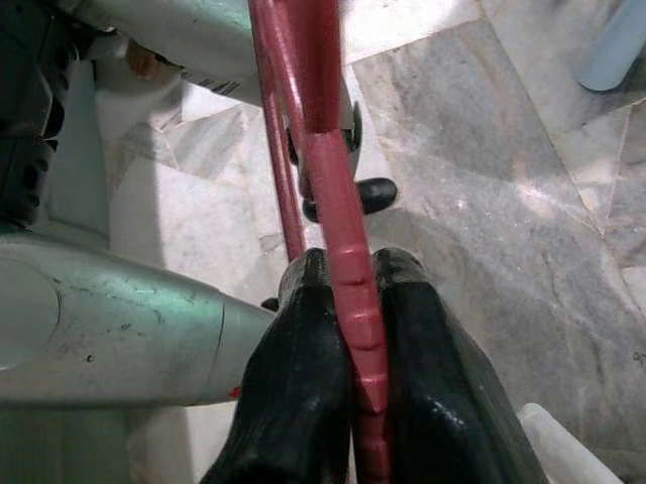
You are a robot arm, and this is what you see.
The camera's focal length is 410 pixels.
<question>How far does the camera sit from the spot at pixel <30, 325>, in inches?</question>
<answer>8 in</answer>
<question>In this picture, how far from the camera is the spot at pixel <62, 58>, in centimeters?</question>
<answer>25 cm</answer>
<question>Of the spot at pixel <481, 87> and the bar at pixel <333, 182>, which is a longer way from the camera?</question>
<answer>The spot at pixel <481, 87></answer>
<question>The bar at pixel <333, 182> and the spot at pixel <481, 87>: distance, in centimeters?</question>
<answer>86 cm</answer>
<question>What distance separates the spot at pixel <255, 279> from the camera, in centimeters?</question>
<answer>82 cm</answer>
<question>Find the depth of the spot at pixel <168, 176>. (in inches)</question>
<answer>37 in</answer>
